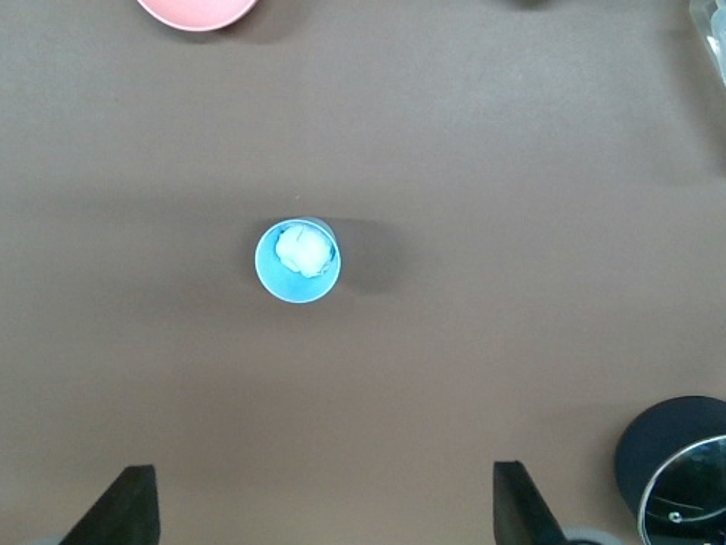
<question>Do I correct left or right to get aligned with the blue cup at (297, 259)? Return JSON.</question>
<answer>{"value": "left"}</answer>
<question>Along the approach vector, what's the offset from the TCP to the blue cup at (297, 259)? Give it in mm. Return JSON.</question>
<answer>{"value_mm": 413}</answer>
